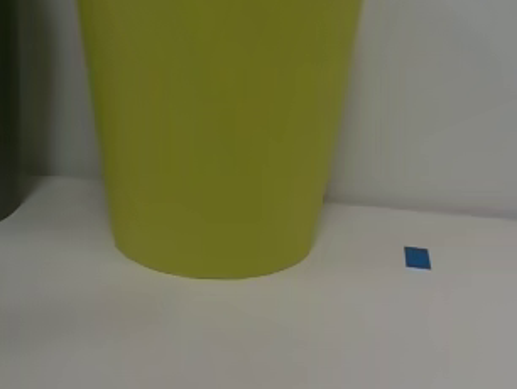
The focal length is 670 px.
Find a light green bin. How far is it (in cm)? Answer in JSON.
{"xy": [218, 71], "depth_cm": 38.0}
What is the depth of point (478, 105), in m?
0.559
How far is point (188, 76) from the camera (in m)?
0.382
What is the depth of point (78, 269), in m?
0.457
